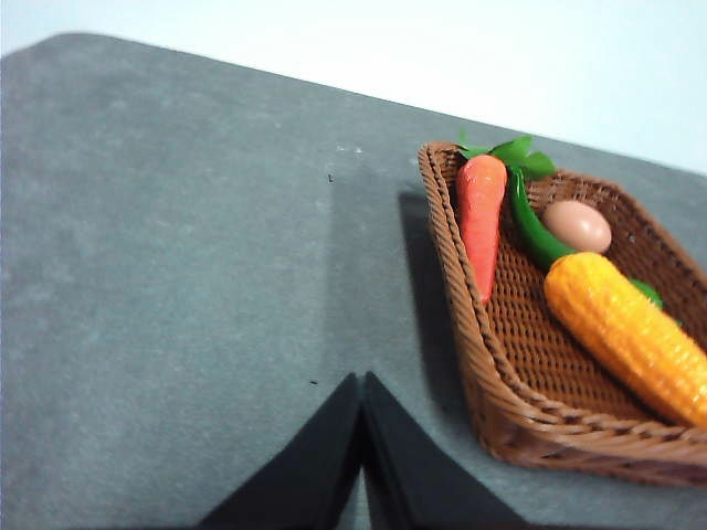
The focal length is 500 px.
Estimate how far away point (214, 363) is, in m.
0.269
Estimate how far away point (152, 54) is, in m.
0.640
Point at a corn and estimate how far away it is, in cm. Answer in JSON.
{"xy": [629, 329], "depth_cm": 29.8}
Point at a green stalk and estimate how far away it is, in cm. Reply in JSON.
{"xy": [531, 225], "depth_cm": 41.5}
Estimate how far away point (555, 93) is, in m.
0.718
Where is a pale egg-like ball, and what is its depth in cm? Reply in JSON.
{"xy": [578, 225], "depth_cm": 41.6}
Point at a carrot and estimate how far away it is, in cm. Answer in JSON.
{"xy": [482, 219], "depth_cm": 37.2}
